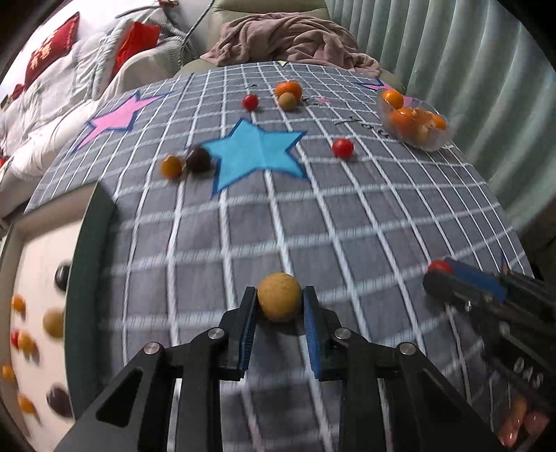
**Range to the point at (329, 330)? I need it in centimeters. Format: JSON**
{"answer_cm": 8.3}

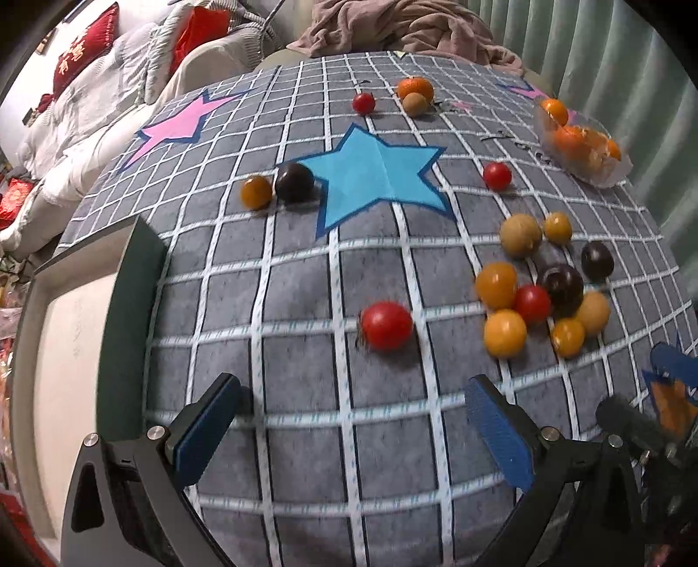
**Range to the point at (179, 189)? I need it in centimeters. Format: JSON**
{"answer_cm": 18.9}

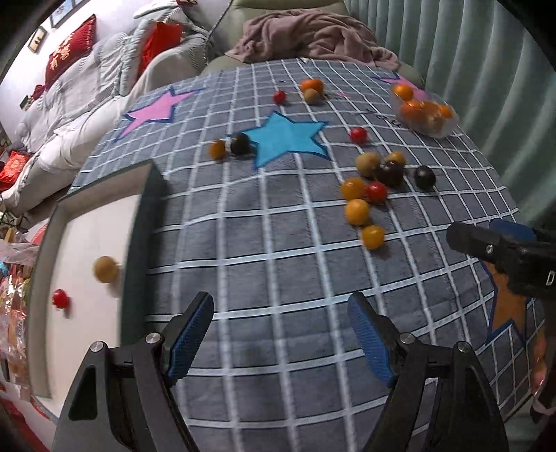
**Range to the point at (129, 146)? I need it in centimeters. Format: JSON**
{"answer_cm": 28.0}

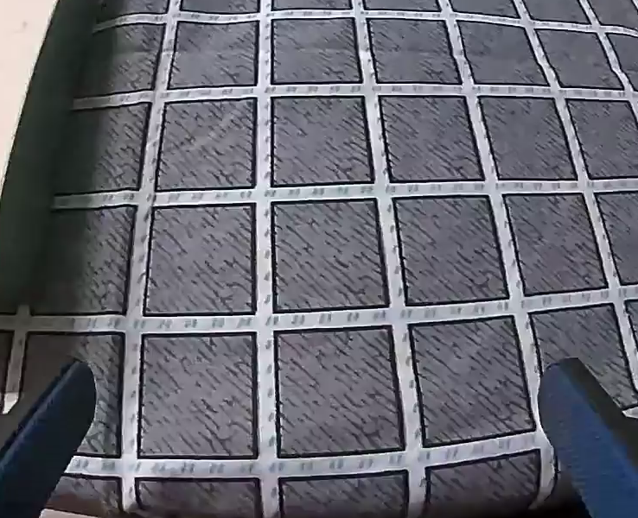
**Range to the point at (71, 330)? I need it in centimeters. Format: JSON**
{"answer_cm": 15.1}

